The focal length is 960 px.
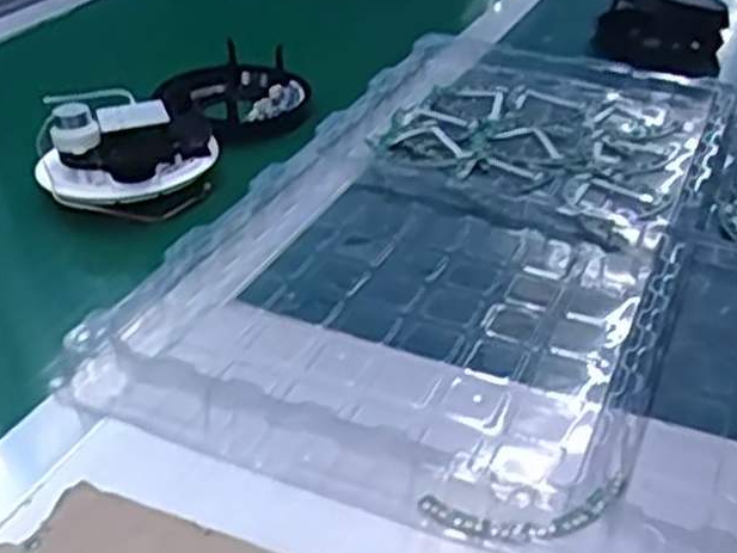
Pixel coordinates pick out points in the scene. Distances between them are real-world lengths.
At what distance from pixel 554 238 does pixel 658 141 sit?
0.572 ft

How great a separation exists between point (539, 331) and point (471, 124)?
26.7 cm

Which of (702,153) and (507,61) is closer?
(702,153)

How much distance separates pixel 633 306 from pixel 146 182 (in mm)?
323

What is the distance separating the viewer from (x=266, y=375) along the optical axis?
20.57 inches

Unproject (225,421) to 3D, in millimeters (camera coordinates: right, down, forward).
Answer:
(-71, 72, 476)

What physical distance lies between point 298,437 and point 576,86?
47.9cm

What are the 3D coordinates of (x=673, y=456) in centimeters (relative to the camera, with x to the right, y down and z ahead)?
(15.4, 9.1, 47.7)

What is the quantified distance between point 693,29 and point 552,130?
0.238m

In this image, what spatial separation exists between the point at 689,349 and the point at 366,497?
0.216 metres

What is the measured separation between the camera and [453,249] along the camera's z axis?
62.4cm

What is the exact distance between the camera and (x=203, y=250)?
1.938ft

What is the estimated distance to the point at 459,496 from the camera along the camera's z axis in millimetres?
447

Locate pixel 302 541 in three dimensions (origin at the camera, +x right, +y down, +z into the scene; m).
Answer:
(-0.029, 0.118, 0.427)

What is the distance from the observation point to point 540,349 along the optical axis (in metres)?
0.537

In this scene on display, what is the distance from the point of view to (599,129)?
0.768m

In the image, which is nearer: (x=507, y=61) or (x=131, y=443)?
(x=131, y=443)

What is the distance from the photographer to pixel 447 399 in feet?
1.663

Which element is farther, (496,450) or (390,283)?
(390,283)

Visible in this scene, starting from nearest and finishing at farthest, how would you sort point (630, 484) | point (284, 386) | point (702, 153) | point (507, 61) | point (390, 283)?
point (630, 484) → point (284, 386) → point (390, 283) → point (702, 153) → point (507, 61)

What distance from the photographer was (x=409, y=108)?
0.790 metres

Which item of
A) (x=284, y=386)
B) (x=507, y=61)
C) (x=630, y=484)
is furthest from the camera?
(x=507, y=61)

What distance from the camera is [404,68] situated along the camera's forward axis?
81.5 centimetres
